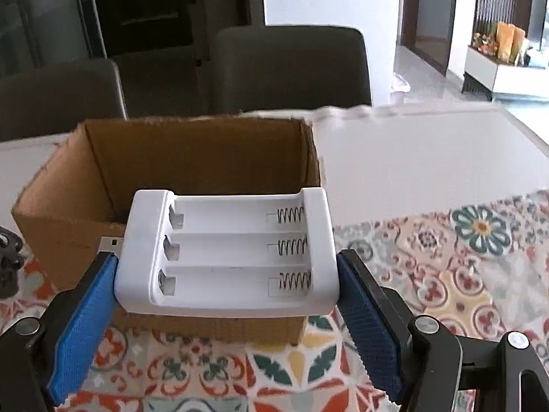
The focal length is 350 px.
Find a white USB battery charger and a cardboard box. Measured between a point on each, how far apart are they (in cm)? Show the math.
White USB battery charger: at (193, 255), depth ≈ 11.9 cm
Cardboard box: at (78, 199), depth ≈ 33.8 cm
Difference in the image plane ≈ 14.2 cm
Depth difference = 33.8 - 11.9 = 21.9 cm
Straight-line distance = √(difference in the image plane² + depth difference²) = √(14.2² + 21.9²) = 26.1 cm
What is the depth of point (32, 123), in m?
0.700
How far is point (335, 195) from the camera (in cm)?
44.7
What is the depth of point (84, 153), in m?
0.351
